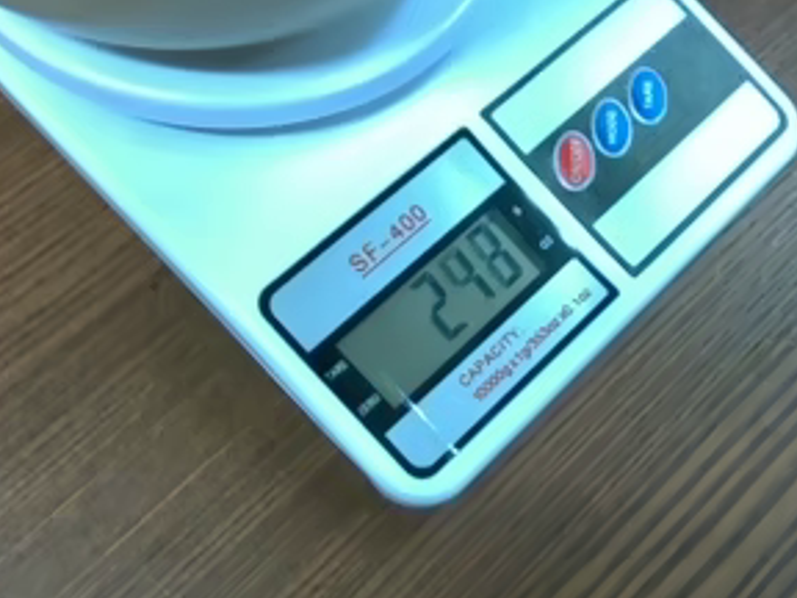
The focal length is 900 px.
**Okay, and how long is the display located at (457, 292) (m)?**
0.051 m

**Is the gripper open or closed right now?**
Can't tell; no gripper is visible.

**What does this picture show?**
It shows a close-up of a white electronic scale with a digital readout and coloured buttons, resting on a wood-grain surface.

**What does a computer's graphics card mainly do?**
A graphics card mainly processes and renders the images that a computer sends to its screen.

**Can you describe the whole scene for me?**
A white digital scale sits at an angle on a brown wooden surface, with a pale rounded object partly visible at the top left. The scale has a grey LCD screen, printed labels, and a row of one red and two blue buttons.

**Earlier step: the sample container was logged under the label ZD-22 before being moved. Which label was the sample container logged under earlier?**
The sample container was logged under the label ZD-22.

